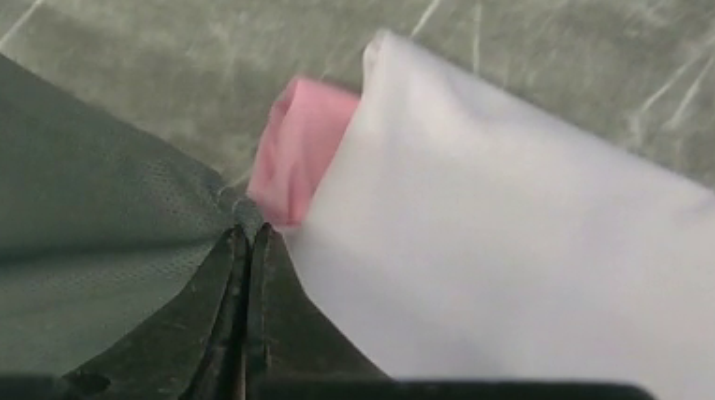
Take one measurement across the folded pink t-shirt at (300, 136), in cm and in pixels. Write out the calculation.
Actual size: about 5.1 cm
Edge pixels: (264, 214), (326, 82)
Apparent size = sqrt((326 - 264)^2 + (214 - 82)^2) = 146 px
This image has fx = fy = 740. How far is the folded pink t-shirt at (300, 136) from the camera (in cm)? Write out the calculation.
Depth = focal length * actual size / apparent size = 740 * 5.1 / 146 = 25.8 cm
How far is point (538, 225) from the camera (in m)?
0.252
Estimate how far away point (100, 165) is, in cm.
26.4
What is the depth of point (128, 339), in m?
0.091
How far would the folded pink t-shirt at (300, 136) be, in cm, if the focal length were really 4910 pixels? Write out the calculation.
Depth = focal length * actual size / apparent size = 4910 * 5.1 / 146 = 171.5 cm
